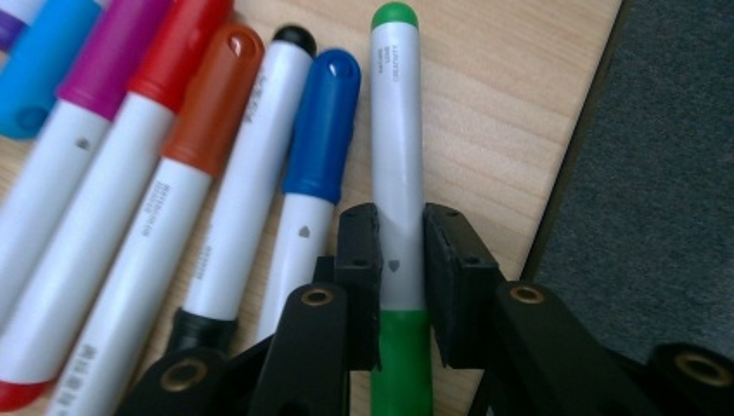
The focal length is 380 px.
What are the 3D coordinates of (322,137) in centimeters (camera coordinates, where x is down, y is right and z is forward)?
(-2.0, -1.2, 10.8)

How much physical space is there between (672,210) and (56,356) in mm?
991

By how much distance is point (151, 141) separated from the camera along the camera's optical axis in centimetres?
11.0

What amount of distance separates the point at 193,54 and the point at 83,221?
0.187 ft

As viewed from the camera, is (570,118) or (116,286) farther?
(570,118)

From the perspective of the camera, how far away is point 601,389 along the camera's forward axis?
0.05 metres

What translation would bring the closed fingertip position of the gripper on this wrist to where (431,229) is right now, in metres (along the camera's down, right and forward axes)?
(-0.002, 0.006, -0.028)

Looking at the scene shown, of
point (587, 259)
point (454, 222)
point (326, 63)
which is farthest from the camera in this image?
point (587, 259)

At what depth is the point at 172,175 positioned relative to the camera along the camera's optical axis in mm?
105

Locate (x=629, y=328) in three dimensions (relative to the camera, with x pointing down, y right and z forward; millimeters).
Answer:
(238, 519, 737)

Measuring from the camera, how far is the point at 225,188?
0.11 metres

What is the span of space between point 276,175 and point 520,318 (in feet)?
0.26

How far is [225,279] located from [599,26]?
15.1cm

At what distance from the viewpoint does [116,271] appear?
0.10 metres

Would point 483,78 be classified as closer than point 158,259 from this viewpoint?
No

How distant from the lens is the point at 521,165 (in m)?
0.12

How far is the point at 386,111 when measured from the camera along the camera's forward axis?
0.09 metres

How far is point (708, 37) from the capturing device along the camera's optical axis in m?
0.85

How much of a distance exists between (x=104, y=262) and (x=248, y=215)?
0.04 meters

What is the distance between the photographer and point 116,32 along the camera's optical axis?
0.11 m

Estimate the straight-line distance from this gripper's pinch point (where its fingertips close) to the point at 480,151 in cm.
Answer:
4.0

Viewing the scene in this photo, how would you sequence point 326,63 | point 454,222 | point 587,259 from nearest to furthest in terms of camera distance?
point 454,222 < point 326,63 < point 587,259

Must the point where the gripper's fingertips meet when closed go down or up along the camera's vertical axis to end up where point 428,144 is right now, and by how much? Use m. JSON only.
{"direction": "up", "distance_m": 0.027}

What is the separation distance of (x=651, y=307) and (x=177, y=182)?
3.004ft

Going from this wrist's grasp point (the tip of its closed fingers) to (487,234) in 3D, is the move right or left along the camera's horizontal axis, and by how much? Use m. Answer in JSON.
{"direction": "right", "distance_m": 0.030}

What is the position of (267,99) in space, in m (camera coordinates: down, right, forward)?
(-0.032, -0.029, 0.111)

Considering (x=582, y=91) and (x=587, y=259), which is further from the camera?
(x=587, y=259)
